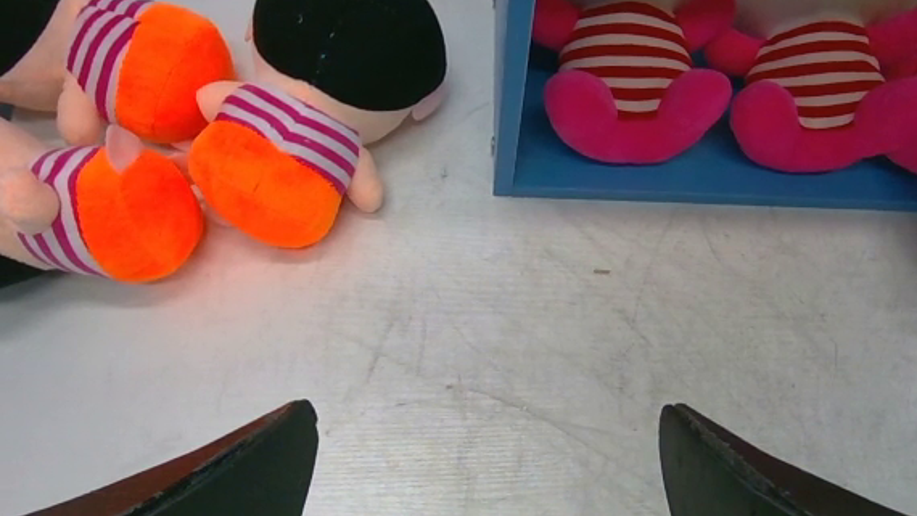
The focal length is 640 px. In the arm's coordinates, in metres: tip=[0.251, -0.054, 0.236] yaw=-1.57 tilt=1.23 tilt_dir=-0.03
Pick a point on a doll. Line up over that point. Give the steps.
Doll: at (827, 18)
Spot straight below the gripper: (476, 505)
Offset right in the picture ≈ 0.201 m
Offset up in the picture ≈ 0.279 m
Picture right, in the arm's axes = (cos(yaw), sin(yaw)) = (cos(-1.57), sin(-1.57)) = (0.001, -1.000)
Picture up, in the arm's axes = (-sin(yaw), cos(yaw)) = (1.000, 0.001)
Move = offset right * picture right + offset up * picture up = 0.201 * (0.001, -1.000) + 0.279 * (1.000, 0.001) = (0.279, -0.201) m
Target = tip + move = (0.251, -0.054) + (0.279, -0.201) = (0.530, -0.255) m
Length of the move = sqrt(0.279^2 + (-0.201)^2) = 0.344 m
Lined up before the move (within 0.02 m)? 0.344 >= 0.02, so no
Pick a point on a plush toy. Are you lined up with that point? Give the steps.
Plush toy: at (623, 15)
Spot straight below the gripper: (476, 505)
Offset right in the picture ≈ 0.077 m
Offset up in the picture ≈ 0.274 m
Picture right, in the arm's axes = (cos(yaw), sin(yaw)) = (cos(-1.57), sin(-1.57)) = (0.001, -1.000)
Picture up, in the arm's axes = (-sin(yaw), cos(yaw)) = (1.000, 0.001)
Move = offset right * picture right + offset up * picture up = 0.077 * (0.001, -1.000) + 0.274 * (1.000, 0.001) = (0.274, -0.077) m
Target = tip + move = (0.251, -0.054) + (0.274, -0.077) = (0.525, -0.131) m
Length of the move = sqrt(0.274^2 + (-0.077)^2) = 0.285 m
Lined up (within 0.02 m)? 0.285 >= 0.02, so no
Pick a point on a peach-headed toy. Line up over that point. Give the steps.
Peach-headed toy: at (102, 58)
Spot straight below the gripper: (476, 505)
Offset right in the picture ≈ -0.224 m
Offset up in the picture ≈ 0.239 m
Picture right, in the arm's axes = (cos(yaw), sin(yaw)) = (cos(-1.57), sin(-1.57)) = (0.001, -1.000)
Picture up, in the arm's axes = (-sin(yaw), cos(yaw)) = (1.000, 0.001)
Move = offset right * picture right + offset up * picture up = -0.224 * (0.001, -1.000) + 0.239 * (1.000, 0.001) = (0.239, 0.224) m
Target = tip + move = (0.251, -0.054) + (0.239, 0.224) = (0.490, 0.170) m
Length of the move = sqrt(0.239^2 + 0.224^2) = 0.328 m
Lined up before the move (within 0.02 m)? 0.328 >= 0.02, so no
